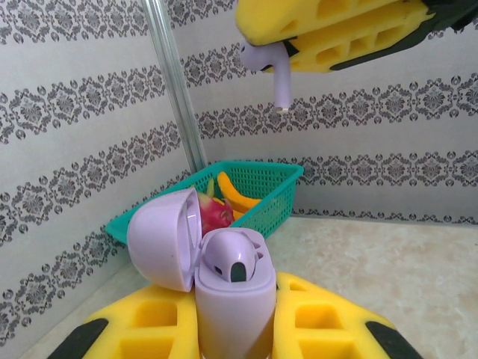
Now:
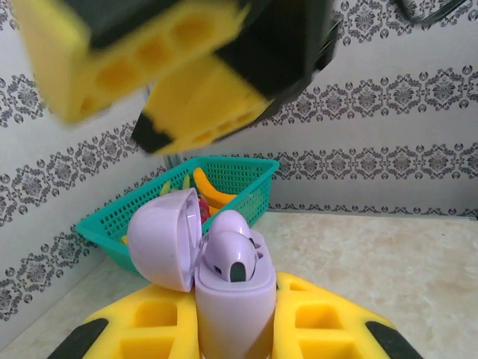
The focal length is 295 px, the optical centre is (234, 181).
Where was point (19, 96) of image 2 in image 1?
[58, 103]
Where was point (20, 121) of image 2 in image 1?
[58, 126]
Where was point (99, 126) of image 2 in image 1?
[129, 131]
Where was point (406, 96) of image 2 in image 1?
[437, 101]
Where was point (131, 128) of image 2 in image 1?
[158, 133]
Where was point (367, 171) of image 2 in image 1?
[395, 177]
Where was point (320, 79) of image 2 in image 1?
[346, 84]
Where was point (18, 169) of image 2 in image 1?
[55, 171]
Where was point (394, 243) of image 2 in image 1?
[423, 252]
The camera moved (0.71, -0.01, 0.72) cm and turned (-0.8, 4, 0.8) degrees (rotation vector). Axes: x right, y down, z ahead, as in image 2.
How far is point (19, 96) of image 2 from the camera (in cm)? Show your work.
Match in image 1: (58, 103)
Lens distortion: small
Without the rotation = (58, 103) rotated by (0.8, -4, -0.8) degrees = (27, 98)
Parallax in x = 27 - 19 = 8 px, too small to triangulate
Estimated depth ≈ 46.8 cm
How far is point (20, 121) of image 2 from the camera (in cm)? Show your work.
Match in image 1: (58, 126)
Lens distortion: small
Without the rotation = (58, 126) rotated by (0.8, -4, -0.8) degrees = (27, 122)
Parallax in x = 27 - 20 = 7 px, too small to triangulate
Estimated depth ≈ 46.9 cm
